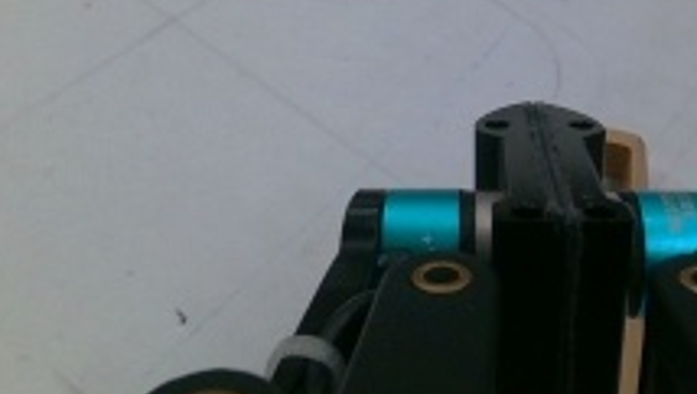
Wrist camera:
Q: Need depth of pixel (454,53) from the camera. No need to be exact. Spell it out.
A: one hundred ninety-four millimetres
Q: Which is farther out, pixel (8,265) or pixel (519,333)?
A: pixel (8,265)
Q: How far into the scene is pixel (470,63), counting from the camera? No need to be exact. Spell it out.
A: one hundred ninety-one millimetres
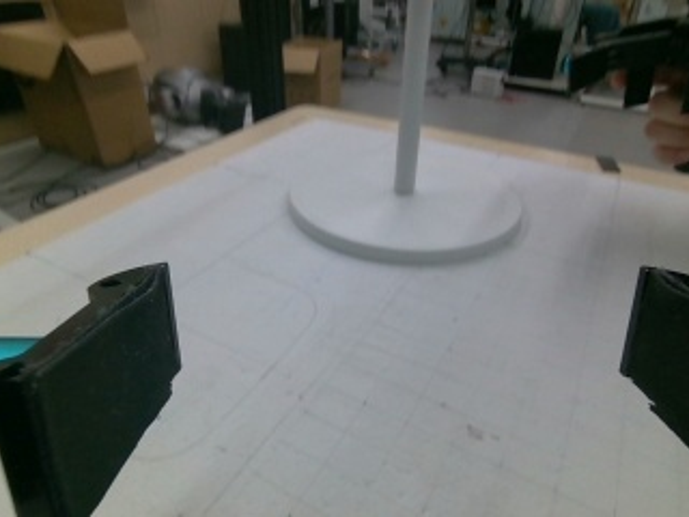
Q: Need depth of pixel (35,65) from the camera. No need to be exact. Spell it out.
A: one thousand seven hundred ninety-eight millimetres
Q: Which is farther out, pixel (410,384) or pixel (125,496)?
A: pixel (410,384)
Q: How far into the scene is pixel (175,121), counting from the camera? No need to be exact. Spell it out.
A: two thousand four hundred three millimetres
